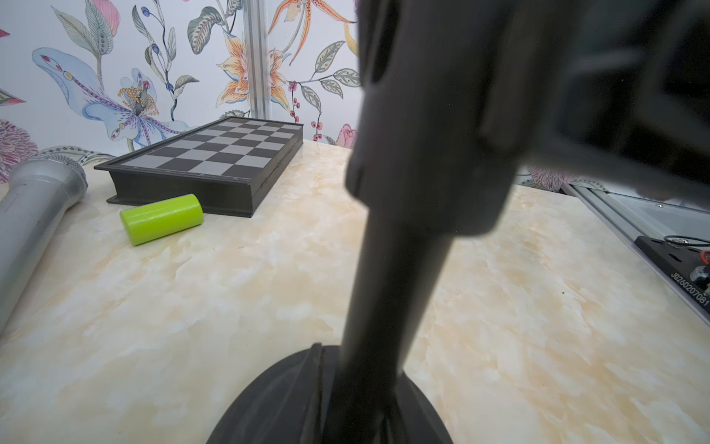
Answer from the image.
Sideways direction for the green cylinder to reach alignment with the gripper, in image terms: right.
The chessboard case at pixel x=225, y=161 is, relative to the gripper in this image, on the left.
